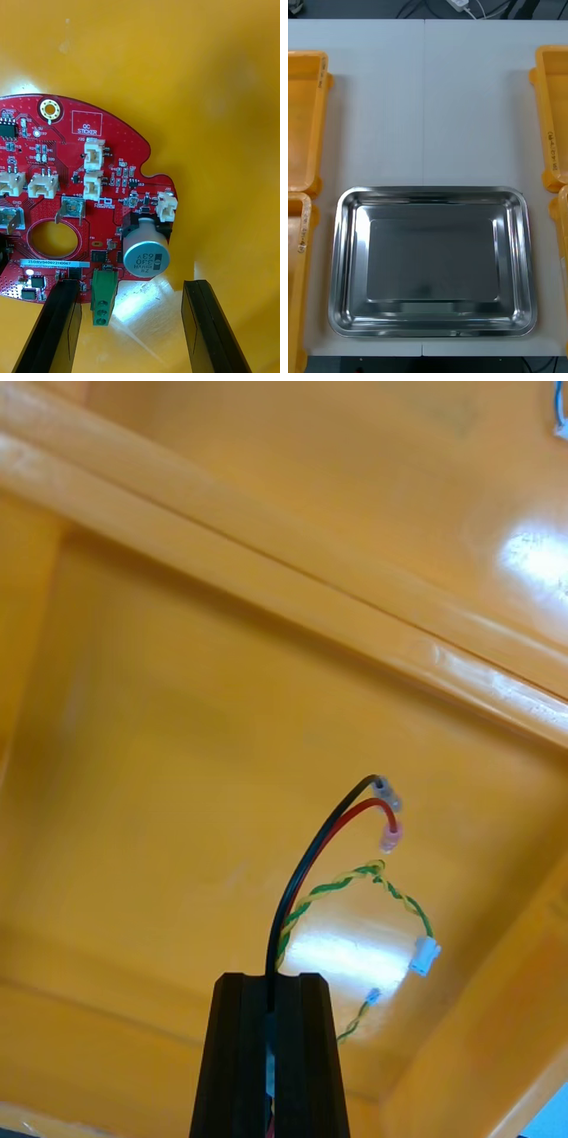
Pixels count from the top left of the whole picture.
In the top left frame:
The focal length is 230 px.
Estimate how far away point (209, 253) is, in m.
0.105
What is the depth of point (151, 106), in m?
0.087
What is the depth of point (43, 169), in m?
0.077
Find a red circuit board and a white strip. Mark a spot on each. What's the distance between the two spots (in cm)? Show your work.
Red circuit board: at (75, 192), depth ≈ 8.1 cm
White strip: at (53, 263), depth ≈ 9.4 cm
Gap in the image plane ≈ 3.3 cm
Depth gap = 9.4 - 8.1 = 1.3 cm
Distance = √(gap in the image plane² + depth gap²) = √(3.3² + 1.3²) = 3.5 cm
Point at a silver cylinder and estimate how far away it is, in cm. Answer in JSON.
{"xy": [145, 258], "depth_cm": 7.5}
